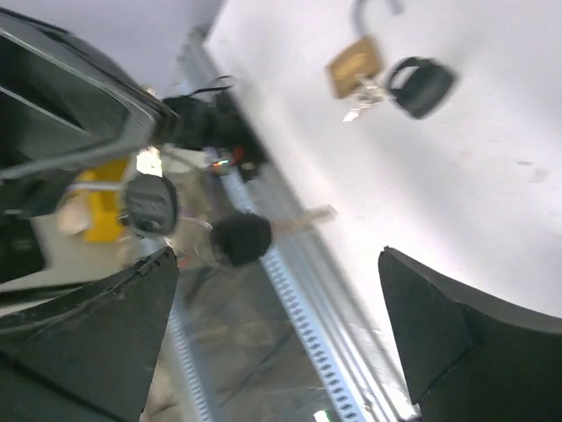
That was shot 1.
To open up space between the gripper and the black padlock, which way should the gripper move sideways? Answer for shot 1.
Left
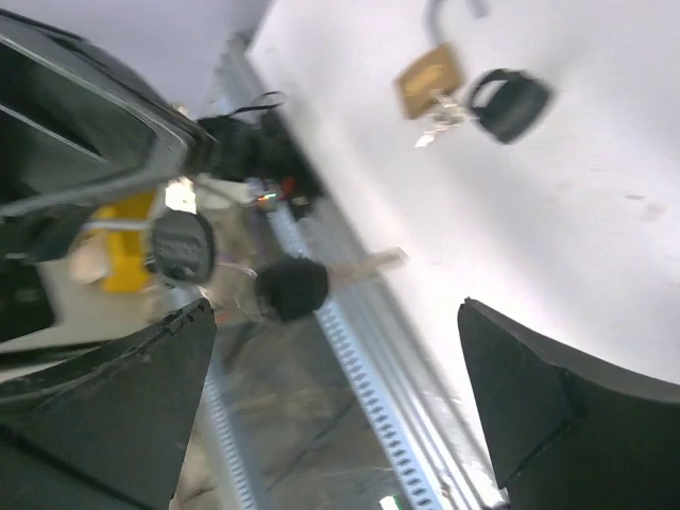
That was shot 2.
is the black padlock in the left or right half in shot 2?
Right
